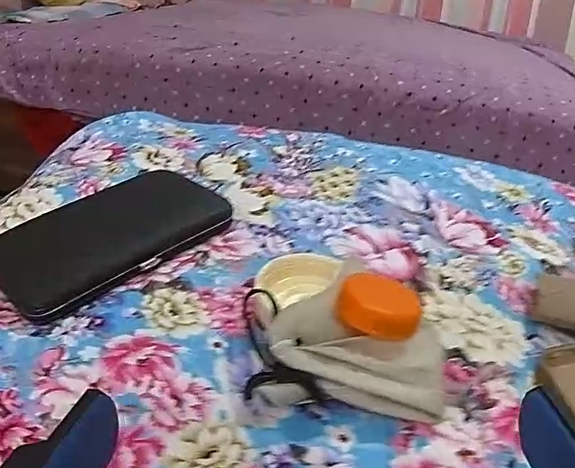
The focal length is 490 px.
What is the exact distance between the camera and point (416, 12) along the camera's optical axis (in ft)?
8.54

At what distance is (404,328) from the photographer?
0.21 m

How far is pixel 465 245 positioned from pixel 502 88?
757 millimetres

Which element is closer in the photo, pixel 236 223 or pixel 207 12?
pixel 236 223

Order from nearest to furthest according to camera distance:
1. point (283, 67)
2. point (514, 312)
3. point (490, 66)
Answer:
1. point (514, 312)
2. point (283, 67)
3. point (490, 66)

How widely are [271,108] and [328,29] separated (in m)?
0.55

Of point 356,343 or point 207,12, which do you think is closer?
point 356,343

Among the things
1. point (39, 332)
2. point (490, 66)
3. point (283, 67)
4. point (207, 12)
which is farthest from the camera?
point (207, 12)

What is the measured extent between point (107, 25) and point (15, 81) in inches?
11.74

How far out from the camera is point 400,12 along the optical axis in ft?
8.62

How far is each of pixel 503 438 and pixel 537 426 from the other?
117 mm

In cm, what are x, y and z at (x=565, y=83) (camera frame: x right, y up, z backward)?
(74.1, 41.7, -113.6)

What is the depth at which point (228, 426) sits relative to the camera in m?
0.19

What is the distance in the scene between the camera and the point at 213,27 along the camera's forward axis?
1228mm

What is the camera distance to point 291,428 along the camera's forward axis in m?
0.20

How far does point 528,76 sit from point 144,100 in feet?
3.01

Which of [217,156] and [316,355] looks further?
[217,156]

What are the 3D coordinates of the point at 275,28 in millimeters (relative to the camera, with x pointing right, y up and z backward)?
(-37, 576, -1300)

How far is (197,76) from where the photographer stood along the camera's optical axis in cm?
99.5

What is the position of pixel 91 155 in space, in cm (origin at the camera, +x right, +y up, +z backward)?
(-16.7, 6.7, -39.4)

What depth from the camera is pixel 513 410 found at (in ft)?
0.67

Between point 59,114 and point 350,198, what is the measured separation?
3.216 ft

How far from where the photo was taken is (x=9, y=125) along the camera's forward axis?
113.3cm
